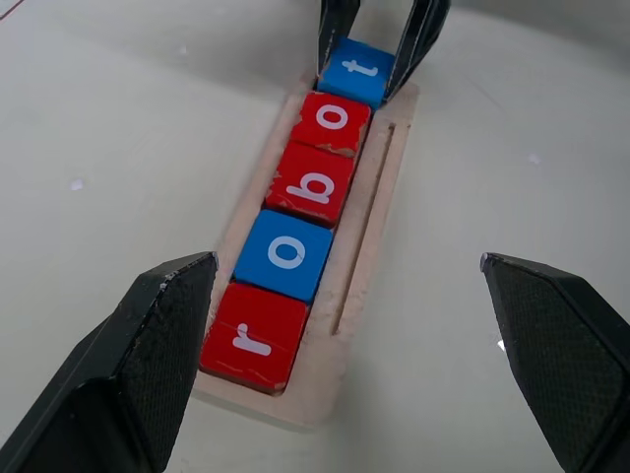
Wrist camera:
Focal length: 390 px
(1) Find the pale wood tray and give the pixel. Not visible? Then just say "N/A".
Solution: <368, 247>
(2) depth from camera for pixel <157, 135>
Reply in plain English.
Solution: Roughly 18.1 centimetres.
